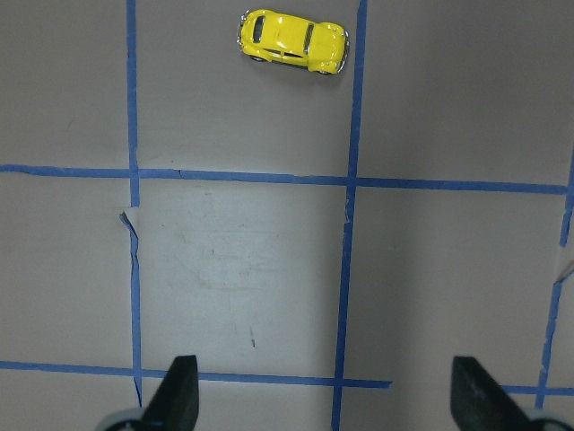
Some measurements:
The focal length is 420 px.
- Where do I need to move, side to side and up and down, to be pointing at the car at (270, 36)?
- 3.3 cm left; 20.6 cm up.
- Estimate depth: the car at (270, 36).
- 41.2 cm.
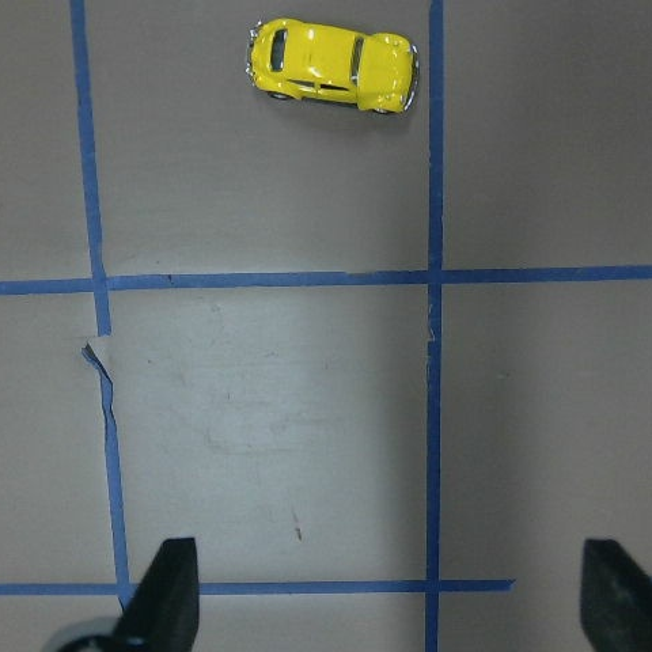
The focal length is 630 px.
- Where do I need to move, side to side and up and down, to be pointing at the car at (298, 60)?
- 3.9 cm left; 20.0 cm up.
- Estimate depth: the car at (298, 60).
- 40.4 cm.
